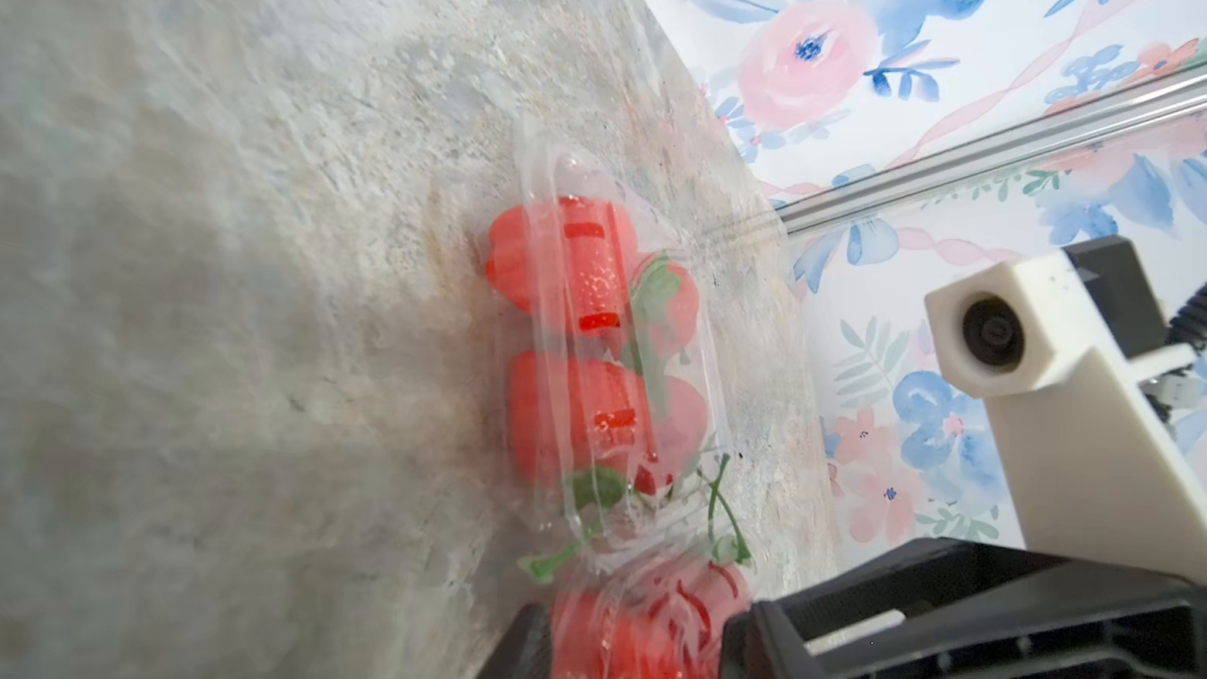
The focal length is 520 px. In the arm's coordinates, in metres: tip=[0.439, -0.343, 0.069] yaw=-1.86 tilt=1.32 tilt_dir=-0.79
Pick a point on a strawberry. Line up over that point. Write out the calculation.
Strawberry: at (573, 230)
Spot straight below the gripper: (452, 629)
Gap right in the image ≈ -0.009 m (measured parallel to the ground, though from here the point appears right of the landing spot)
Gap up in the image ≈ 0.088 m
Image right, in the arm's axes = (cos(yaw), sin(yaw)) = (cos(-1.86), sin(-1.86)) = (-0.285, -0.958)
Image up, in the arm's axes = (-sin(yaw), cos(yaw)) = (0.958, -0.285)
Move = gap right × image right + gap up × image up = -0.009 × (-0.285, -0.958) + 0.088 × (0.958, -0.285) = (0.087, -0.016) m
New position = tip + move = (0.439, -0.343) + (0.087, -0.016) = (0.526, -0.359) m
Length of the move = √(0.087² + (-0.016)²) = 0.088 m
Lined up before moving (within 0.02 m)? 0.088 ≥ 0.02, so no
